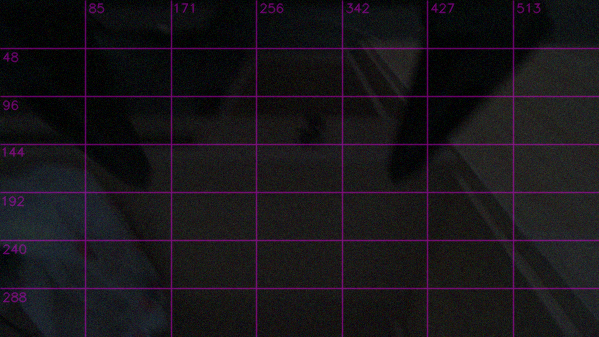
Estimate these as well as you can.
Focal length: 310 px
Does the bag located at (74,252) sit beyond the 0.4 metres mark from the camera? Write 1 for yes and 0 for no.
0
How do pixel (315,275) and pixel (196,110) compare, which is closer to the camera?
Pixel (315,275)
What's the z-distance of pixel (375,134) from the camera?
0.403 metres
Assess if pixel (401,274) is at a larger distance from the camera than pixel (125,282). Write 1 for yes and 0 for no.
1
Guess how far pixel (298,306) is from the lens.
0.491 metres
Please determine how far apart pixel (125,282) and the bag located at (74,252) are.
0.084 metres
